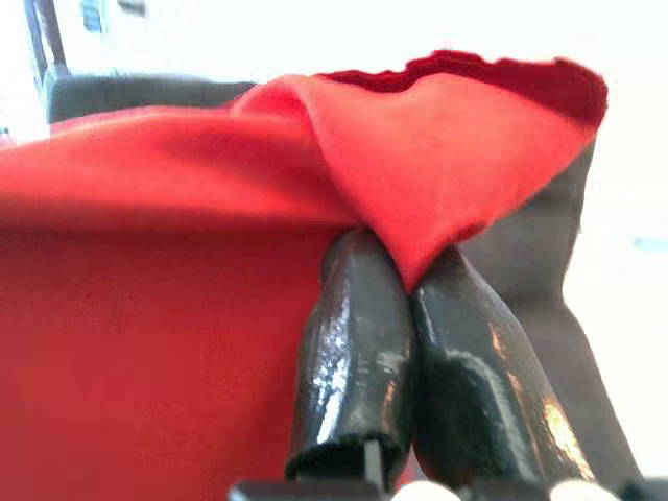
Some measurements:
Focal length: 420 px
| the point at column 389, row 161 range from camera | 7.3 cm |
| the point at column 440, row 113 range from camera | 8.2 cm |
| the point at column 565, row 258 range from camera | 76.2 cm |
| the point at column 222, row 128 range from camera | 8.7 cm |
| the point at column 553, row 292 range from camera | 77.2 cm |
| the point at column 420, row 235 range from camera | 6.5 cm |
